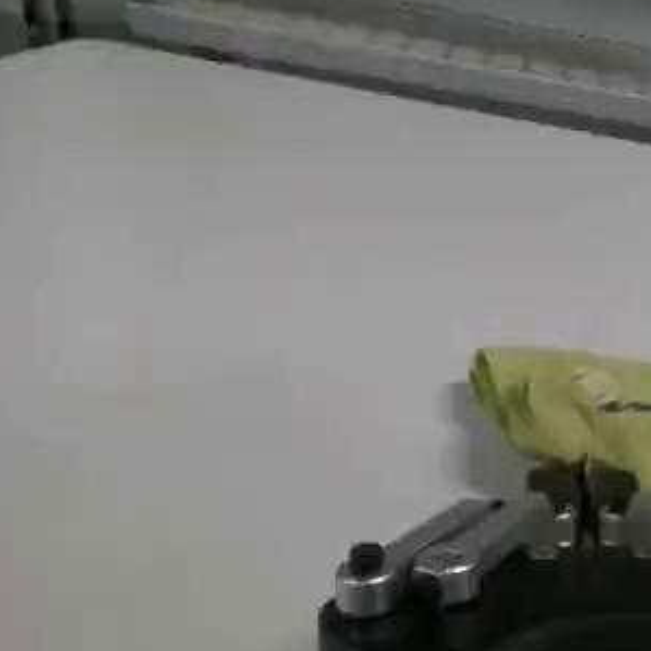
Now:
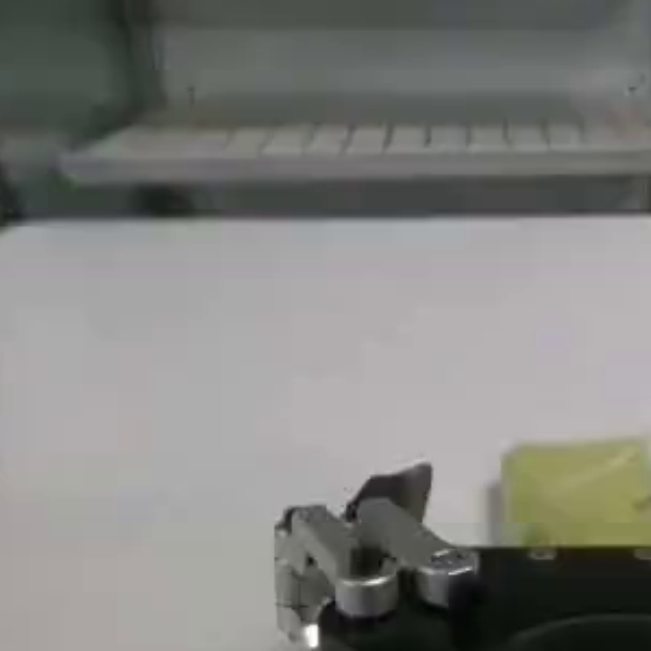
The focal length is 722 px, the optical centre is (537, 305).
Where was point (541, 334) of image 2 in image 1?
[575, 224]
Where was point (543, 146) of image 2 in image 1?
[600, 89]
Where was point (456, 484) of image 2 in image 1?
[476, 319]
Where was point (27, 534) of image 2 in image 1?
[70, 276]
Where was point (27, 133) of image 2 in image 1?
out of view
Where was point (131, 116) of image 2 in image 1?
out of view
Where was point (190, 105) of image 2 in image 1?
out of view
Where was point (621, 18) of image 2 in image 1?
out of view
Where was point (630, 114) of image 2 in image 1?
out of view
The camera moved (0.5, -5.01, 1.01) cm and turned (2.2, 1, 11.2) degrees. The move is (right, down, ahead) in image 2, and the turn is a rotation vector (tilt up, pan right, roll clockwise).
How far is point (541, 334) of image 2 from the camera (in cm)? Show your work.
In image 1: (575, 224)
Lens distortion: small
Without the rotation = (575, 224) rotated by (-2.2, -1, -11.2) degrees = (549, 247)
Disparity in y = 247 - 334 = -87 px
Pixels from centre = 247 - 305 = -58 px
Depth = (focal length · move down - pixels from centre · move ahead) / disparity = (722 · (-5.01) - (-58) · 1.01) / (-87) = (-3617.22 - (-58.58)) / (-87) = -3558.64 / (-87) = 40.9 cm
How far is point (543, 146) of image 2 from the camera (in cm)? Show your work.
In image 1: (600, 89)
Lens distortion: small
Without the rotation = (600, 89) rotated by (-2.2, -1, -11.2) degrees = (547, 112)
Disparity in y = 112 - 146 = -34 px
Pixels from centre = 112 - 305 = -193 px
Depth = (focal length · move down - pixels from centre · move ahead) / disparity = (722 · (-5.01) - (-193) · 1.01) / (-34) = (-3617.22 - (-194.93)) / (-34) = -3422.29 / (-34) = 100.7 cm
